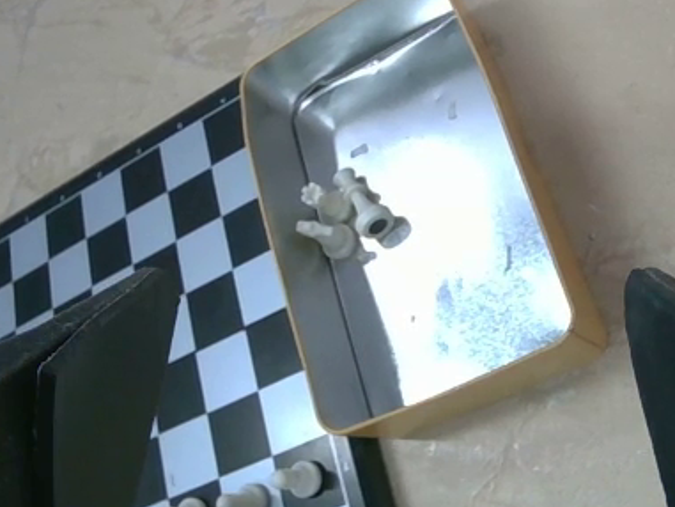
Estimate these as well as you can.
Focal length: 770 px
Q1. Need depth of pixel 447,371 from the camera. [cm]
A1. 34.2 cm.

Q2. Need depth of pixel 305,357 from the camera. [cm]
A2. 32.8 cm.

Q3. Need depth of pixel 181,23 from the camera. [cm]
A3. 49.5 cm.

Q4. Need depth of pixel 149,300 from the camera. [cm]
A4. 14.0 cm.

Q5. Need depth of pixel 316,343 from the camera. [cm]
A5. 34.3 cm.

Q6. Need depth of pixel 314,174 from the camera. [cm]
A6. 40.6 cm.

